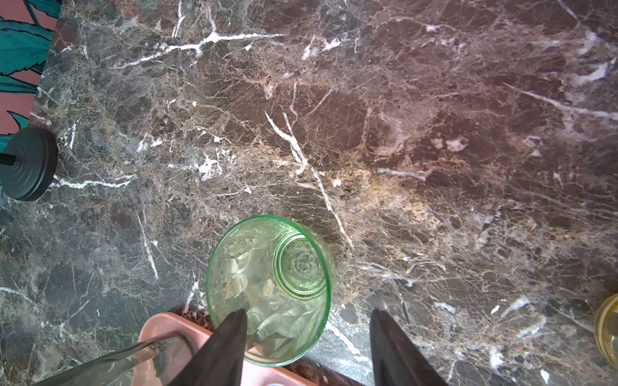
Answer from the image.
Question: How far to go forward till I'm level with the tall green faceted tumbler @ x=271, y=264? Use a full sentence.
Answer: The forward offset of the tall green faceted tumbler @ x=271, y=264 from the gripper's fingertips along the approach axis is 10.7 cm.

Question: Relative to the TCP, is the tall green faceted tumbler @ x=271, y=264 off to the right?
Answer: no

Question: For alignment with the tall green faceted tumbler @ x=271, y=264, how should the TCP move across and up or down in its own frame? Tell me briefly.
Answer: You'd move 3.3 cm to the left and 6.6 cm down.

